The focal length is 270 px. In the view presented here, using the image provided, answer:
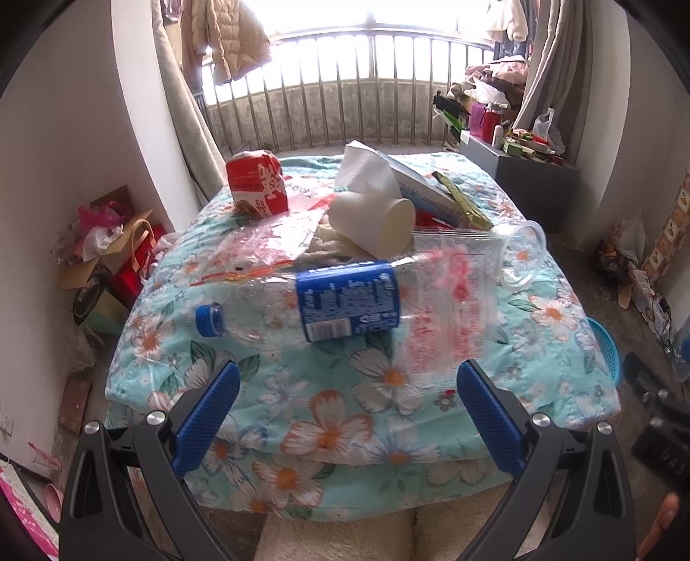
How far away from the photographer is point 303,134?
78.05 inches

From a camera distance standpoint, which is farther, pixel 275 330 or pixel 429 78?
pixel 429 78

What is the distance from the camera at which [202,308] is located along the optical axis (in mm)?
215

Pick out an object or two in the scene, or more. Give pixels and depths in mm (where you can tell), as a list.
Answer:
- clear printed plastic bag (449,311)
- clear plastic cup (524,255)
- blue label (345,303): 202 mm
- tissue box (413,186): 285 mm
- red carton (257,184): 336 mm
- floral quilt (328,413): 198 mm

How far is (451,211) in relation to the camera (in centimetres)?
30.7

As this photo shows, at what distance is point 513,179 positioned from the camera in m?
0.88

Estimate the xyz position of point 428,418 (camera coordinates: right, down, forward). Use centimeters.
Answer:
(6.6, 10.2, 18.7)

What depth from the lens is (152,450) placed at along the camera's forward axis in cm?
4.8

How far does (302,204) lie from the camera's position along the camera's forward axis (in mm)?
397

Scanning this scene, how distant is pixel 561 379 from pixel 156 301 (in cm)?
46.8

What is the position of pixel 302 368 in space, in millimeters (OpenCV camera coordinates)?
(-37, 69, 225)

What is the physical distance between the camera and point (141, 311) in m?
0.27

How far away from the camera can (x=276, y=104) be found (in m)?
1.75

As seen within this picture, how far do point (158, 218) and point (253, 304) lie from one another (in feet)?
3.52

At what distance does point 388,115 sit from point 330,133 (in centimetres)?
52.7

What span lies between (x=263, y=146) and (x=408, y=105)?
4.279 ft

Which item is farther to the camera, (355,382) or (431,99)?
(431,99)

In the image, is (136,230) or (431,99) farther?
(431,99)
